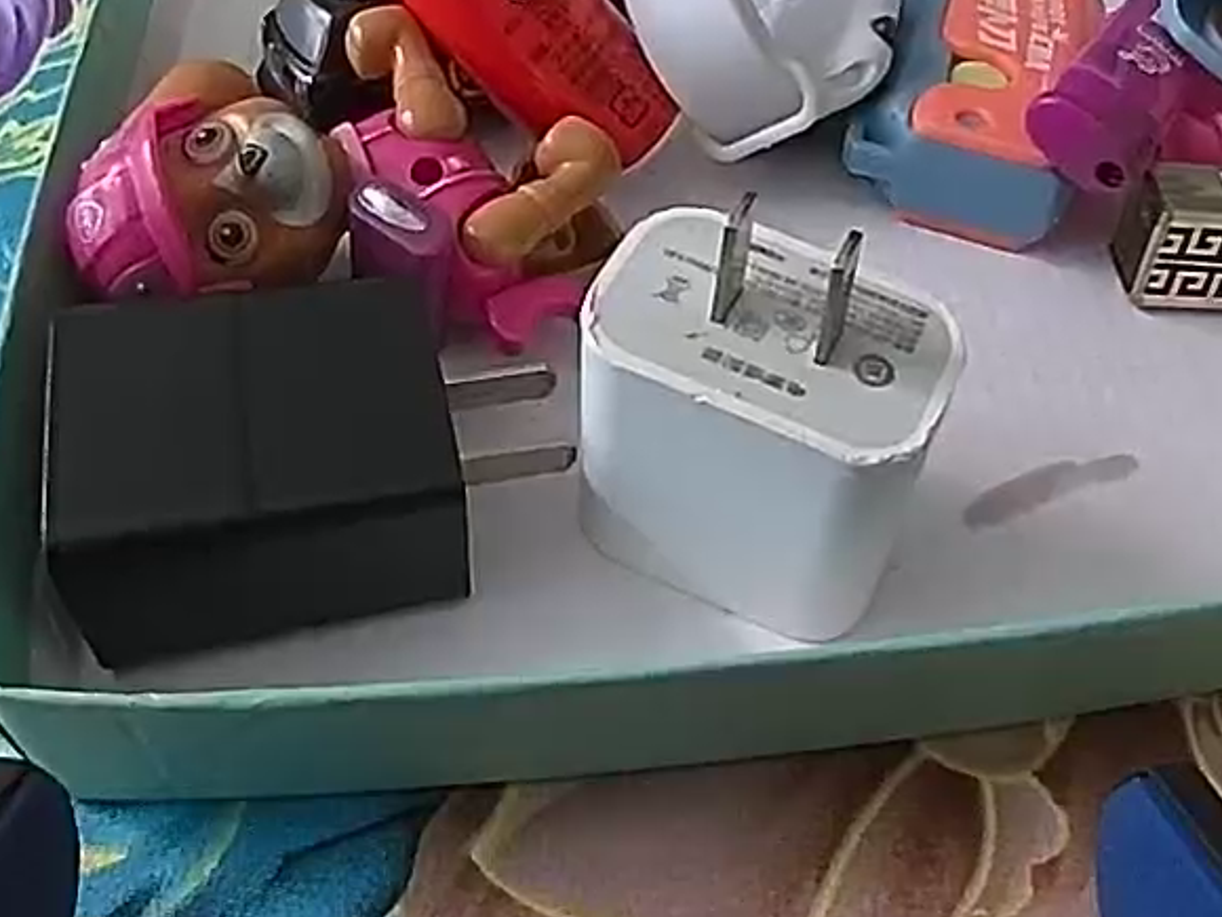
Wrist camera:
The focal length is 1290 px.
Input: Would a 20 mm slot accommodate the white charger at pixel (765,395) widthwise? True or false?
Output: False
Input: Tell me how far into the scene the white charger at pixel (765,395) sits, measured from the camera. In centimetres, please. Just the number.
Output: 13.7
